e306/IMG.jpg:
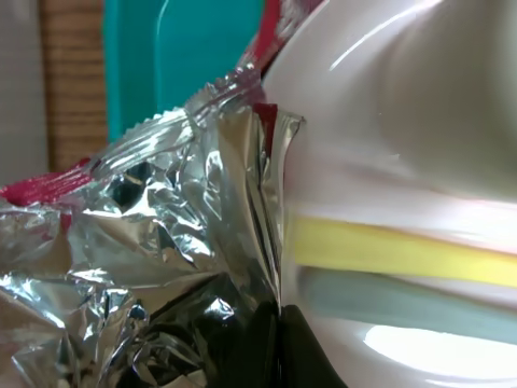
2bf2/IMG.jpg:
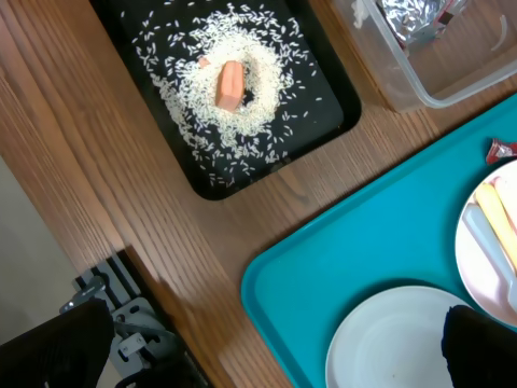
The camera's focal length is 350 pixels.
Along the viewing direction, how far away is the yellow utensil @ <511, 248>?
35.7cm
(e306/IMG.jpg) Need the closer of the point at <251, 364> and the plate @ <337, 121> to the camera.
the point at <251, 364>
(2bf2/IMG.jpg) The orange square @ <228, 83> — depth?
33.8cm
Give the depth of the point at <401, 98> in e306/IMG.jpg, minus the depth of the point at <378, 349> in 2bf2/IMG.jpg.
-25.0cm
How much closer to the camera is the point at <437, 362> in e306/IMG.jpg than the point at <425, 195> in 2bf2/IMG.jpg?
23.4cm
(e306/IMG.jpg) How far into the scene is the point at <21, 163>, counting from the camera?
18.2cm
